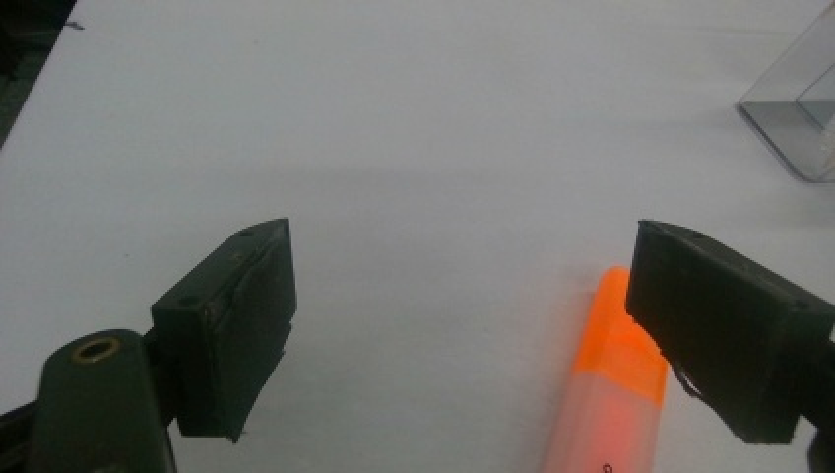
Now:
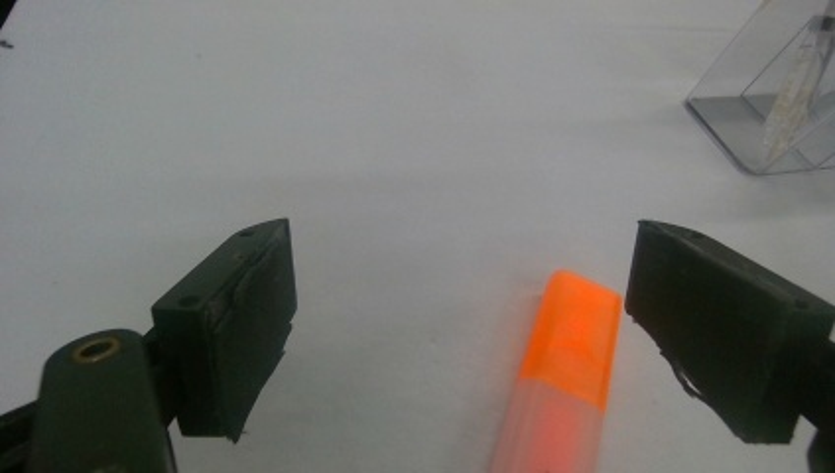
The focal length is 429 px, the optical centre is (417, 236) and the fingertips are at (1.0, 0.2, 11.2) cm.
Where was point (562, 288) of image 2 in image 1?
[617, 285]
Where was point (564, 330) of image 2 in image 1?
[620, 325]
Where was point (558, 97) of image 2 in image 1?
[607, 96]
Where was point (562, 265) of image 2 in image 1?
[615, 261]
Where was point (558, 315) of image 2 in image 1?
[614, 310]
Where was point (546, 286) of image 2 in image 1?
[599, 283]
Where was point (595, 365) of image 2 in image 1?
[652, 360]
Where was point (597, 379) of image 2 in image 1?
[654, 373]
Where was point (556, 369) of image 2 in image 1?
[613, 363]
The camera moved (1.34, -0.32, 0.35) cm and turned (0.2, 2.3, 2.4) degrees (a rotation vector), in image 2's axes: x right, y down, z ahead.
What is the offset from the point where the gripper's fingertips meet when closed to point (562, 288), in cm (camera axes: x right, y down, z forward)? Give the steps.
Same point in image 1: (617, 285)
Lens distortion: small
Corrected for the turn = (617, 285) rotated by (-0.2, -2.3, -2.4) degrees = (598, 278)
Disparity in x = 598 − 562 = 36 px
Pixels from centre = 598 − 417 = 181 px
Depth = (focal length × move right − pixels from centre × move ahead) / disparity = (429 × 1.34 − 181 × 0.35) / 36 = (574.86 − 63.35) / 36 = 511.51 / 36 = 14.2 cm
Right of the camera = (x − centre x) × depth / focal length = (562 − 417) × 14.2 / 429 = 4.8 cm
Down from the camera = (y − centre y) × depth / focal length = (288 − 236) × 14.2 / 429 = 1.7 cm
Offset = (right, down, depth) − fingertips = (4.8, 1.7, 14.2) − (1.0, 0.2, 11.2) = (3.8, 1.5, 3.0) cm
If I closed now, would that point be between the fingertips? no
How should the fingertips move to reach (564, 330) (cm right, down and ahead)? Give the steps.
Same point in image 1: (620, 325)
Lens distortion: small
Corrected for the turn = (620, 325) rotated by (-0.2, -2.3, -2.4) degrees = (603, 317)
Disparity in x = 603 − 564 = 39 px
Pixels from centre = 603 − 417 = 186 px
Depth = (focal length × move right − pixels from centre × move ahead) / disparity = (429 × 1.34 − 186 × 0.35) / 39 = (574.86 − 65.1) / 39 = 509.76 / 39 = 13.1 cm
Right of the camera = (x − centre x) × depth / focal length = (564 − 417) × 13.1 / 429 = 4.5 cm
Down from the camera = (y − centre y) × depth / focal length = (330 − 236) × 13.1 / 429 = 2.9 cm
Offset = (right, down, depth) − fingertips = (4.5, 2.9, 13.1) − (1.0, 0.2, 11.2) = (3.5, 2.7, 1.9) cm
If I closed now, would that point be between the fingertips? no
